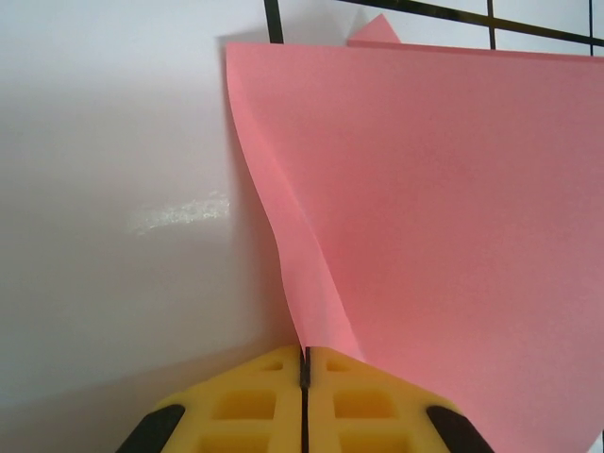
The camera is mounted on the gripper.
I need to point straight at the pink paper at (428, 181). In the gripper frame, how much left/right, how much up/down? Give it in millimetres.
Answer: right by 38 and up by 34
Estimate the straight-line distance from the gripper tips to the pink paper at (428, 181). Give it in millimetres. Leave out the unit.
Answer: 66
